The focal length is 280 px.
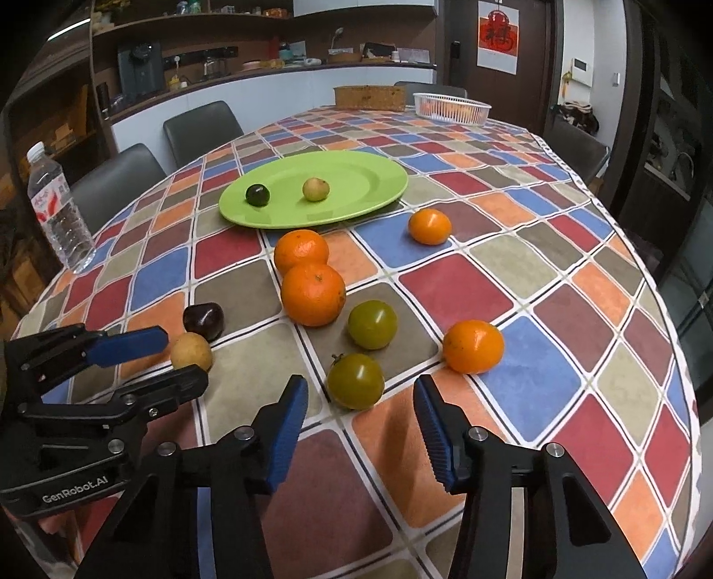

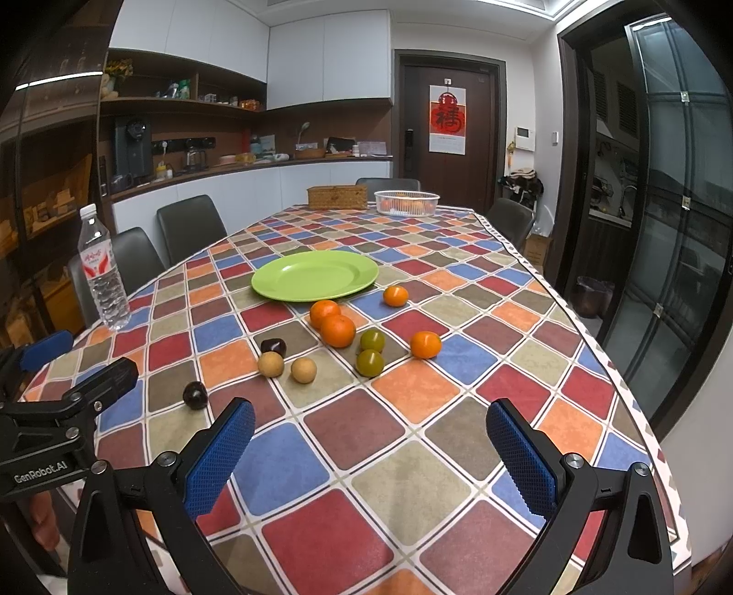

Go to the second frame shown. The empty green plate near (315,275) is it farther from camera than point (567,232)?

no

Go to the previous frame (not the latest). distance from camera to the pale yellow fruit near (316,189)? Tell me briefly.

Approximately 26.3 cm.

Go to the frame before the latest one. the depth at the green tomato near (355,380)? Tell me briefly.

12.5 cm.

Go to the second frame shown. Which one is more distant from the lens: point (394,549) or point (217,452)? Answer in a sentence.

The farther one is point (394,549).

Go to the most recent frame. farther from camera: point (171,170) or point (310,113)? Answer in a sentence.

Point (310,113) is the farther one.

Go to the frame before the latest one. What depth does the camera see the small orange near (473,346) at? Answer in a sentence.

That's 13.2 cm.

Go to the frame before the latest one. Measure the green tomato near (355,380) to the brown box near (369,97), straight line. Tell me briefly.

Approximately 100.9 cm.

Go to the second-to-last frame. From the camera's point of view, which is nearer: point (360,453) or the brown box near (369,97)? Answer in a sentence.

Point (360,453) is closer.

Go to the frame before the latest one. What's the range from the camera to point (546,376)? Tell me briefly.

Looks like 14.2 cm.

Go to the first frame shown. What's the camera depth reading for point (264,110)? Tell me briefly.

About 122.2 cm from the camera.

